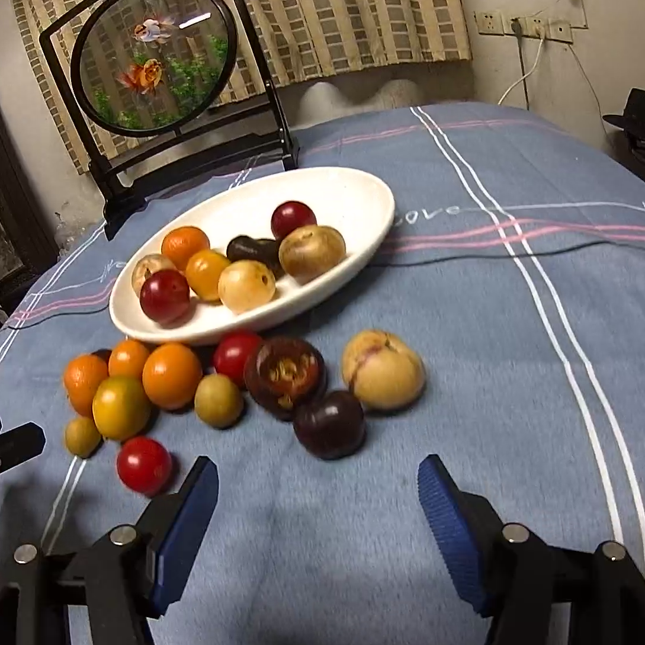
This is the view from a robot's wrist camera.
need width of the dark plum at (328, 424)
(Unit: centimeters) 3.1 centimeters.
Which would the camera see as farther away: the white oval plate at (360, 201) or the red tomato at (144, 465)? The white oval plate.
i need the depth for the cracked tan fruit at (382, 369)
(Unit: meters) 0.155 meters.
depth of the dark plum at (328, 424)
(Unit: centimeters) 15.3 centimeters.
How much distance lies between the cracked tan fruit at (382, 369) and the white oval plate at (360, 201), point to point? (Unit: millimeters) 206 millimeters.
